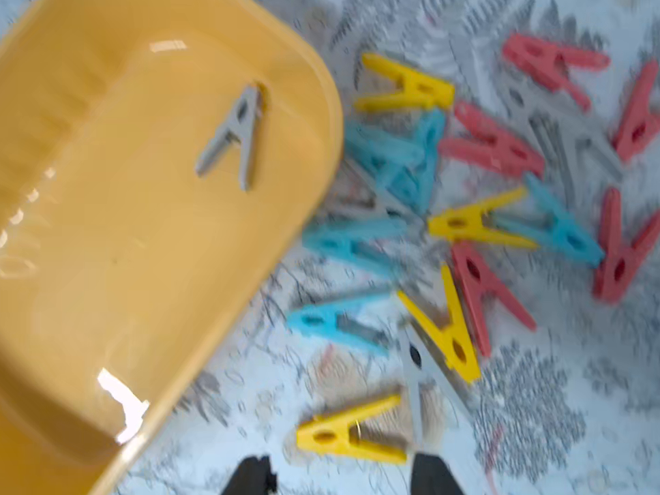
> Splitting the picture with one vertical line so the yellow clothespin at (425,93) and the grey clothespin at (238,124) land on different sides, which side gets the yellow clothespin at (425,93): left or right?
right
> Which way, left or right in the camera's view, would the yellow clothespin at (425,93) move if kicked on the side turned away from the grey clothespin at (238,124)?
left
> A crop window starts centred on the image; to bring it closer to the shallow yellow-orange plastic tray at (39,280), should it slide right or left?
left
